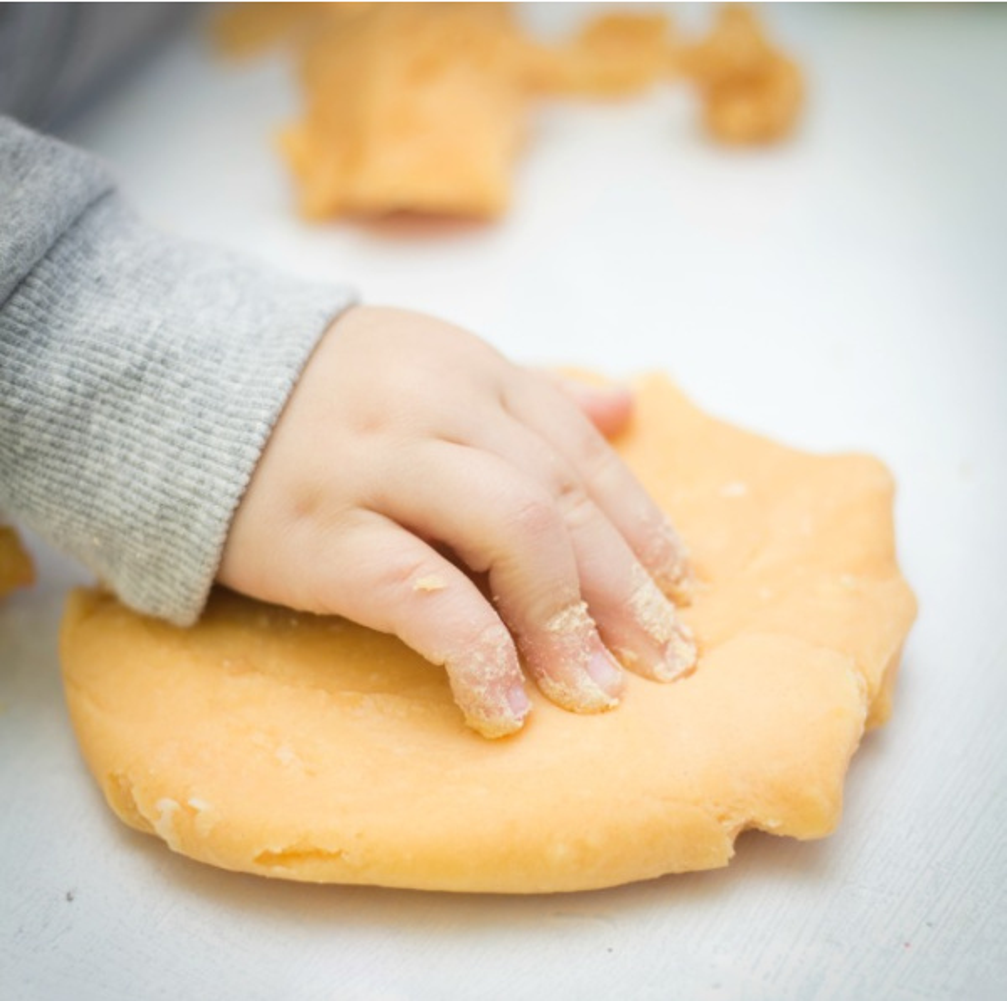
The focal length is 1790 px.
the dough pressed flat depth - 35.5 centimetres
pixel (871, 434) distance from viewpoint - 47.6 centimetres
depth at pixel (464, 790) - 35.7 centimetres
